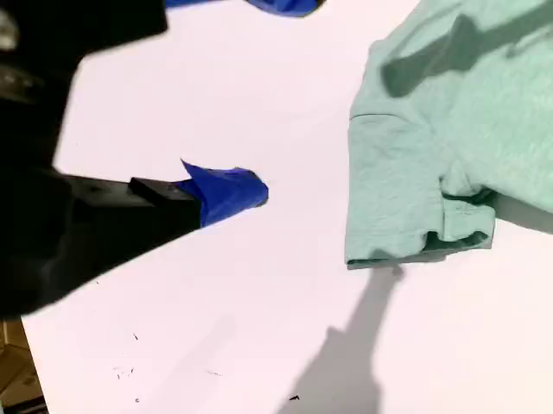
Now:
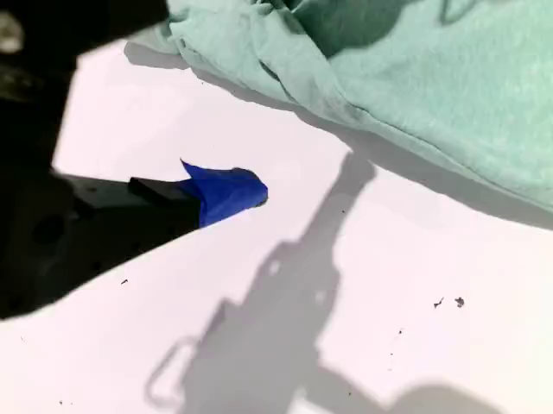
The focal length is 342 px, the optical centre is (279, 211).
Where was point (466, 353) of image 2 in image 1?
out of view
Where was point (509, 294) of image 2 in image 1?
out of view
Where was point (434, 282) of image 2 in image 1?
out of view
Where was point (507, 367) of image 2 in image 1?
out of view
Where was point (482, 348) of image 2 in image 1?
out of view
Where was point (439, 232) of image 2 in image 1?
out of view
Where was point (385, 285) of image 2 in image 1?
out of view
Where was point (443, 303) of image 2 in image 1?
out of view
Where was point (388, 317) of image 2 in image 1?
out of view
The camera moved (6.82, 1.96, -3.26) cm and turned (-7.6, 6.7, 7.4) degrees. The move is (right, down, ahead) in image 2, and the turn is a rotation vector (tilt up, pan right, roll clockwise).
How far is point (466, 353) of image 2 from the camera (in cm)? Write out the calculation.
Same point in image 1: out of view, so can't triangulate
Depth by eye ≈ 10.2 cm
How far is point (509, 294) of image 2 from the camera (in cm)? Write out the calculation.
Same point in image 1: out of view, so can't triangulate
Depth by eye ≈ 9.9 cm
